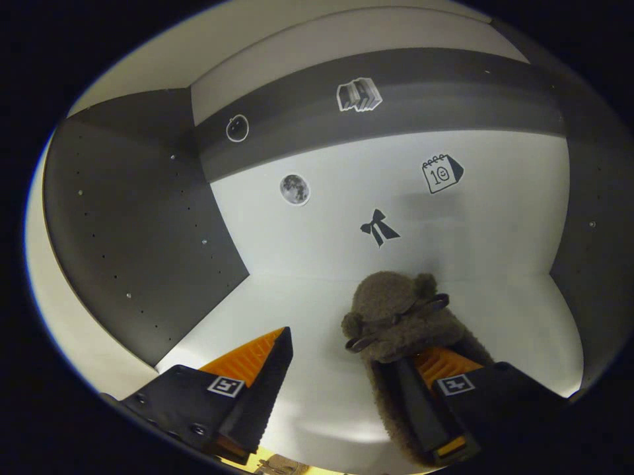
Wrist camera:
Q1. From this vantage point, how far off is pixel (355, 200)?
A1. approx. 233 mm

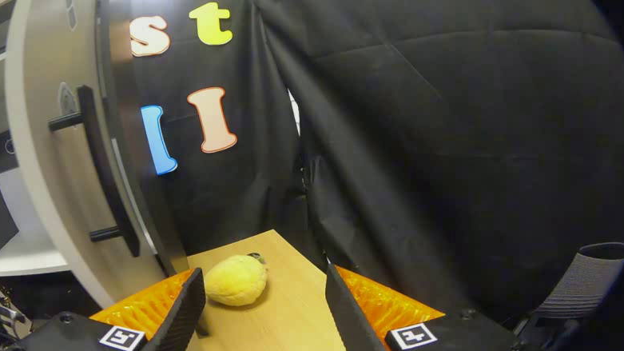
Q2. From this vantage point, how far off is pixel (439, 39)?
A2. approx. 530 mm

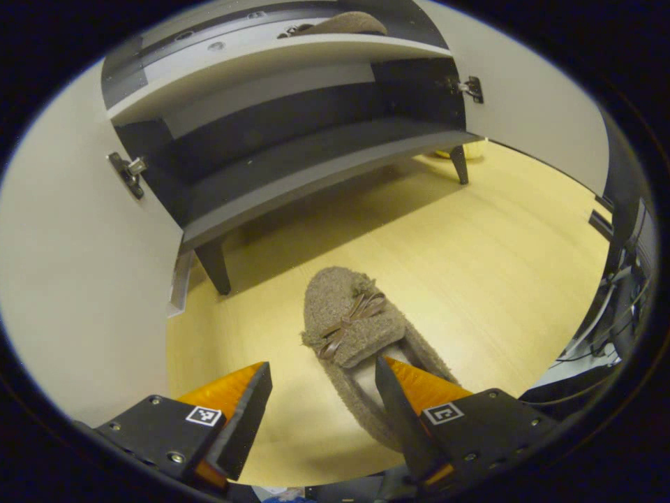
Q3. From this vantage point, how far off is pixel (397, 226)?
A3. approx. 315 mm

